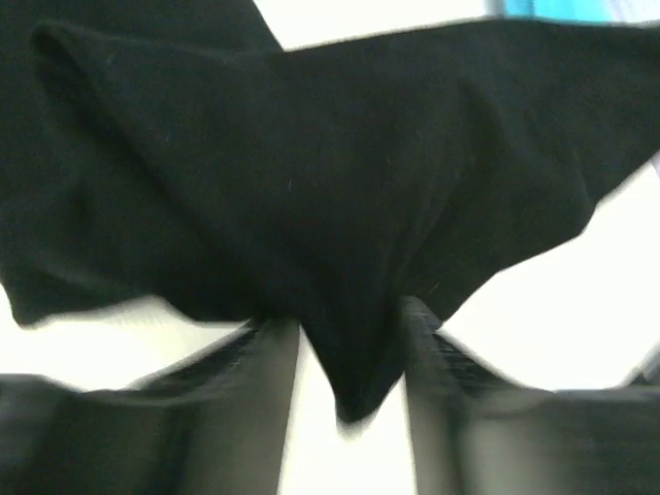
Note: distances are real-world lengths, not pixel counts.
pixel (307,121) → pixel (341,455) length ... 26.3 centimeters
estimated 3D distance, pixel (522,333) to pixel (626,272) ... 20.9 centimeters
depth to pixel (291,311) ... 15.1 centimeters
